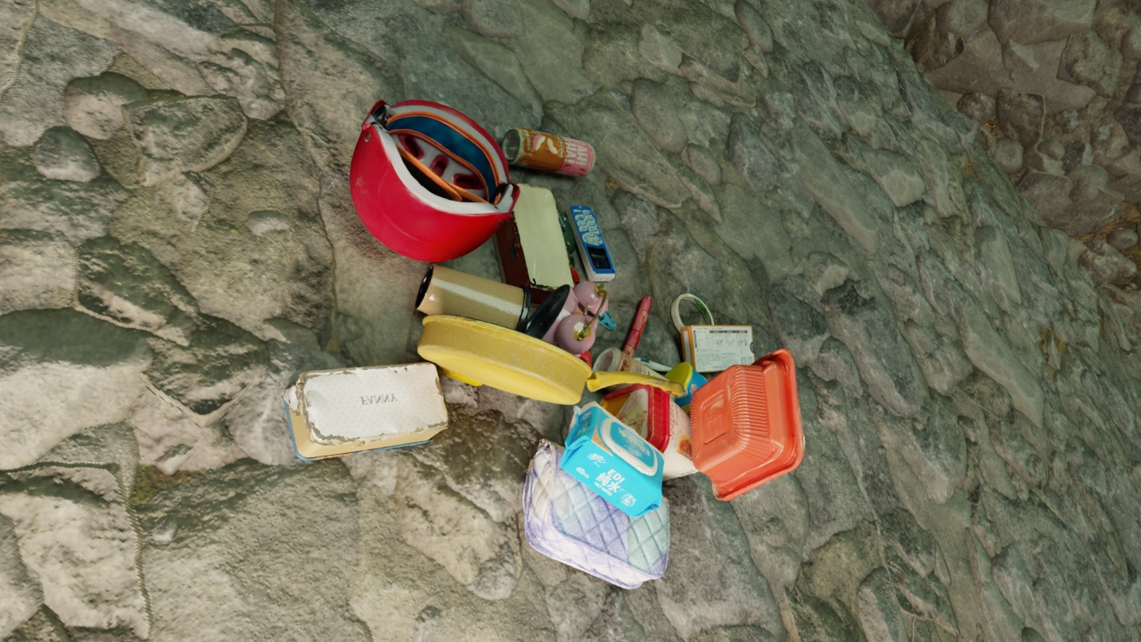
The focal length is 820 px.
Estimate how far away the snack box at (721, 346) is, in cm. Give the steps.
Opposite edges: (681, 350), (752, 350)
Actual size across the view: about 11.4 cm
Size in the image = 752 - 681 = 71 px
Depth = focal length * actual size / size in the image = 820 * 11.4 / 71 = 131.7 cm
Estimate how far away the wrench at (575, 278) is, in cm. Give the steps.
Opposite edges: (564, 212), (587, 361)
Actual size across the view: about 22.1 cm
Size in the image = sqrt((587 - 564)^2 + (361 - 212)^2) = 151 px
Depth = focal length * actual size / size in the image = 820 * 22.1 / 151 = 120.0 cm
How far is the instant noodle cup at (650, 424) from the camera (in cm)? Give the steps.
Opposite edges: (624, 388), (697, 471)
Actual size across the view: about 14.9 cm
Size in the image = sqrt((697 - 624)^2 + (471 - 388)^2) = 111 px
Depth = focal length * actual size / size in the image = 820 * 14.9 / 111 = 110.1 cm
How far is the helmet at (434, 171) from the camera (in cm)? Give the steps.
Opposite edges: (350, 189), (519, 189)
Actual size across the view: about 21.3 cm
Size in the image = 519 - 350 = 169 px
Depth = focal length * actual size / size in the image = 820 * 21.3 / 169 = 103.3 cm
